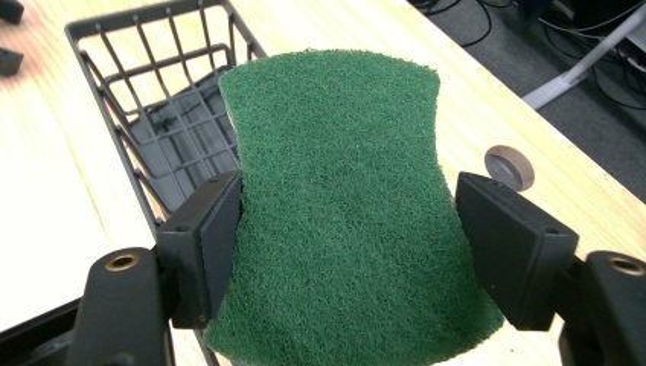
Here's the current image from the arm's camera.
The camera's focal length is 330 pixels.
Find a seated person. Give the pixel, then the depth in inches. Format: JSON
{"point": null, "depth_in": null}
At which pixel can you see a sponge, and how far away, in inches? Format: JSON
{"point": [335, 138], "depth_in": 3.6}
Find the basket and give the pixel. Format: JSON
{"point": [172, 131]}
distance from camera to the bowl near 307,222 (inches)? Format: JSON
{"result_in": null}
